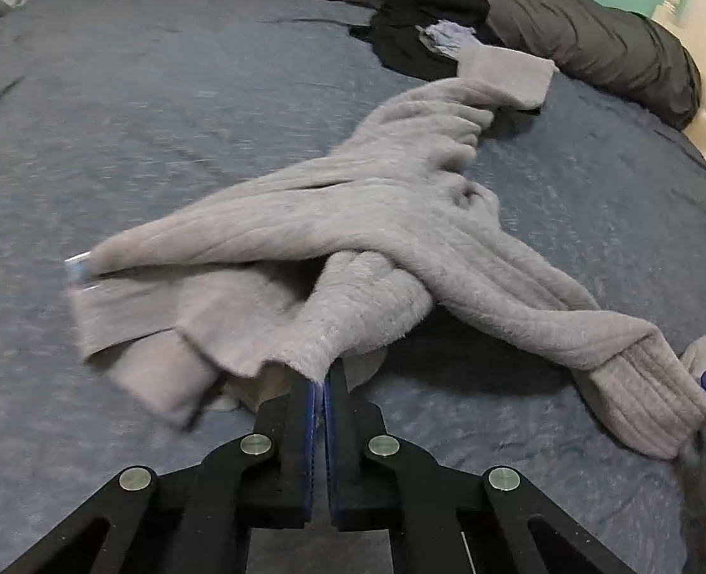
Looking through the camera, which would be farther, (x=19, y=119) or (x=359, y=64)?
(x=359, y=64)

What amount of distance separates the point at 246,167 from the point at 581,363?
0.323m

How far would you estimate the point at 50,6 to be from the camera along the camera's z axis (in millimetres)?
477

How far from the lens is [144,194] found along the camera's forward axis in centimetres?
28.2

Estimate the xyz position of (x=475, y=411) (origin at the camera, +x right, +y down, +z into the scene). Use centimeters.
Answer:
(9.1, 9.2, 26.8)

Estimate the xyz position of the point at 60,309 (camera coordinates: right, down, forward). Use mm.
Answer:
(-196, 19, 209)

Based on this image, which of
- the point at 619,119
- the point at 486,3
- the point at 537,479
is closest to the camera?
the point at 537,479

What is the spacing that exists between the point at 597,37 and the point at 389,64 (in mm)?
745

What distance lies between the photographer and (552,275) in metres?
0.258

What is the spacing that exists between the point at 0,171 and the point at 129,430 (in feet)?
0.956

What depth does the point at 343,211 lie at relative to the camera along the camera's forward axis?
21.4 centimetres

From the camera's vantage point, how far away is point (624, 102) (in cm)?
84.5

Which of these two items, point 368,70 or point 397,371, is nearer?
point 397,371

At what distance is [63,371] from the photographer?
0.190 meters

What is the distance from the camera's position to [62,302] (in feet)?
0.696

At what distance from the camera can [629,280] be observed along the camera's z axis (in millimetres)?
405

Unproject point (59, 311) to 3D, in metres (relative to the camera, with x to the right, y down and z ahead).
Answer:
(-0.196, 0.020, 0.208)

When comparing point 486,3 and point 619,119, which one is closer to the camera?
point 486,3

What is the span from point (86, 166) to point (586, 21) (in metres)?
1.200

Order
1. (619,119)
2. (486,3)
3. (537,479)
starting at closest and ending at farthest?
1. (537,479)
2. (486,3)
3. (619,119)

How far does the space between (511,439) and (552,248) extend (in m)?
0.221

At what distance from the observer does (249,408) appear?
213 mm

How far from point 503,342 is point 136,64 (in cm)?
54.2
